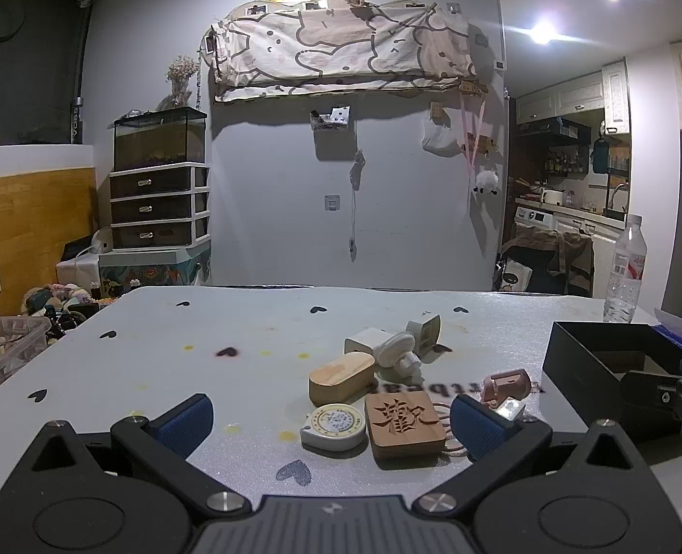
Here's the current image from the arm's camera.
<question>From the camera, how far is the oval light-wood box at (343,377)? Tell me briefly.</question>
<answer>Around 35.6 centimetres.</answer>
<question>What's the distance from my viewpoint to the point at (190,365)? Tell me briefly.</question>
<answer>Approximately 40.8 centimetres.</answer>
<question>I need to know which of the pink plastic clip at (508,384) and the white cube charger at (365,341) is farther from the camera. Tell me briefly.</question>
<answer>The white cube charger sits farther back.</answer>
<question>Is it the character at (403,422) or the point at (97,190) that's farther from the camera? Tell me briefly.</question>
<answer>The point at (97,190) is the farther one.</answer>
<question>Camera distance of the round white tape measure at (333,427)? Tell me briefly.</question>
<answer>It's 29.0 centimetres away.</answer>
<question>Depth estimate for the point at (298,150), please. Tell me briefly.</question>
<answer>The camera is 125.0 centimetres from the point at (298,150).</answer>
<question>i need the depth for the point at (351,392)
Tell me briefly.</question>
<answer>36.2 centimetres from the camera.</answer>
